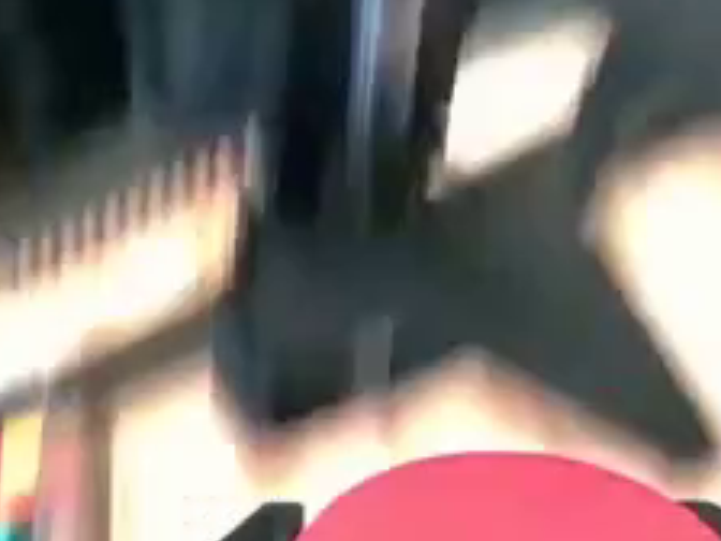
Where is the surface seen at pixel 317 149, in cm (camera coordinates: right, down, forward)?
(-0.7, -1.9, 17.0)

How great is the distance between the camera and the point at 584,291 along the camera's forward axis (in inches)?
6.18

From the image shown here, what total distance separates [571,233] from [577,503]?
0.087 meters

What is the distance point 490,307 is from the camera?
0.506 feet

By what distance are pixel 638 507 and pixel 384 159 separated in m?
0.095

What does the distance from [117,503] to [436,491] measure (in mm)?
619

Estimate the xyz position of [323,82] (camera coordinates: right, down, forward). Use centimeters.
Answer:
(-0.5, -2.8, 16.3)

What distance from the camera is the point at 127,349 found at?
76.8 cm

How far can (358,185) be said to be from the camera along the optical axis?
0.567 ft

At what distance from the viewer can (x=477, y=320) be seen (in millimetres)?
151

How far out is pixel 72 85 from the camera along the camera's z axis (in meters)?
0.160

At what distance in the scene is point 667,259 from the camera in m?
0.627

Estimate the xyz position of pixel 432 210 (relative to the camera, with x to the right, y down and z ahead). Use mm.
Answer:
(12, -10, 175)

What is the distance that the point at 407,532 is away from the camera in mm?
85

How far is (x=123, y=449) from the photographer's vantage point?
0.710 m
